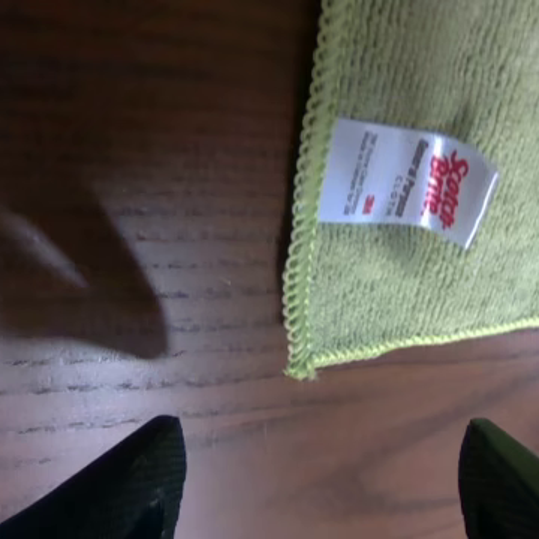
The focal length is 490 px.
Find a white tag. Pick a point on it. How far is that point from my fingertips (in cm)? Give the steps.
Where the fingertips would meet: pixel (312, 442), depth ≈ 9.5 cm
White tag: pixel (409, 177), depth ≈ 10.2 cm
Forward = object depth - fingertip depth = 10.2 - 9.5 = 0.7 cm
Right of the fingertips ≈ 2.0 cm
Down from the fingertips ≈ -5.3 cm
Straight-line distance = √(forward² + right² + down²) = √(0.7² + 2.0² + (-5.3)²) = 5.7 cm
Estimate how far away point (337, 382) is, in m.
0.13
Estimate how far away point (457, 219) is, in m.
0.11
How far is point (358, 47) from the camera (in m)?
0.09
